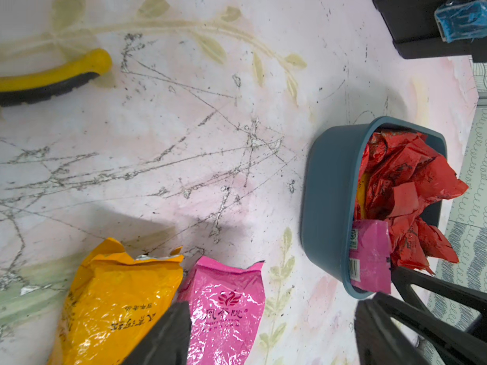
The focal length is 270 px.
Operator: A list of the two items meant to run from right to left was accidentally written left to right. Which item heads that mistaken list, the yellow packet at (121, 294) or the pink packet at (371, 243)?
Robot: The yellow packet.
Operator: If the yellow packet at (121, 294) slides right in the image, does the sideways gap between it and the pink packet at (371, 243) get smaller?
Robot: Yes.
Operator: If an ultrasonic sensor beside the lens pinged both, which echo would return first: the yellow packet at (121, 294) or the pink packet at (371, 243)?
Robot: The yellow packet.
